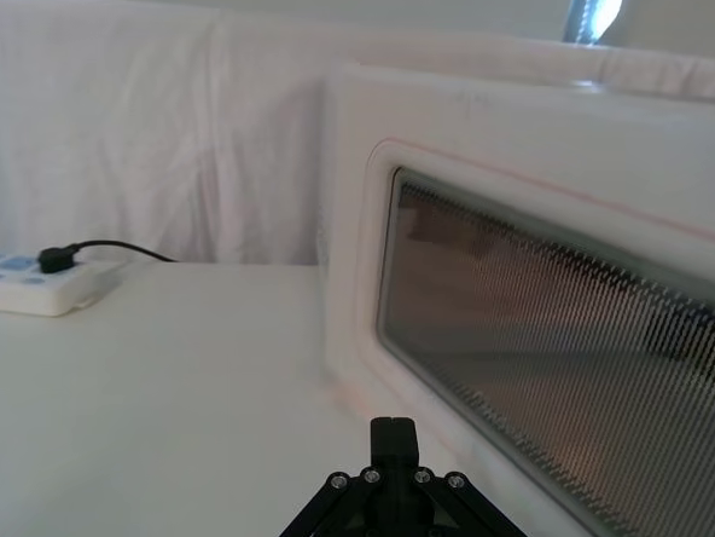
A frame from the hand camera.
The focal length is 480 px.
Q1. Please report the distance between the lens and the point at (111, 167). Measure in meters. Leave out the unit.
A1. 0.615

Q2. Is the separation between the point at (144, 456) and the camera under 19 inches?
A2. yep

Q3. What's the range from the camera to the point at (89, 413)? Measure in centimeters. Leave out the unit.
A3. 34.8

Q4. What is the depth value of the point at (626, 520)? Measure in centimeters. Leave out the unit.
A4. 19.5

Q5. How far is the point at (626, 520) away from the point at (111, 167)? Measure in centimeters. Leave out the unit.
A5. 64.2

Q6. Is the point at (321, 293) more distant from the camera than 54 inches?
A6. nope

